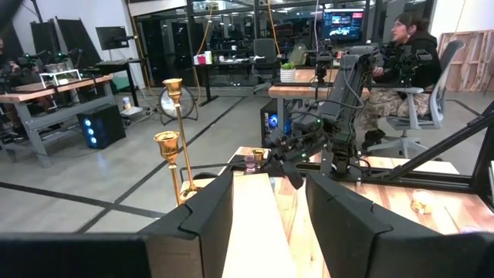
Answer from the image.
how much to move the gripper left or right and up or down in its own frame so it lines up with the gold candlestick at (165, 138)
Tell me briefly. Shift 116 millimetres left and 49 millimetres down.
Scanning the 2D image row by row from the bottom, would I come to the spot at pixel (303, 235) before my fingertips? Yes.
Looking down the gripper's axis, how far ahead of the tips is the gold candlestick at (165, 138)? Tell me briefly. Looks like 200 millimetres.
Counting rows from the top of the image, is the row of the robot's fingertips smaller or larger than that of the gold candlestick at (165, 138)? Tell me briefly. The row number is larger for the robot's fingertips.
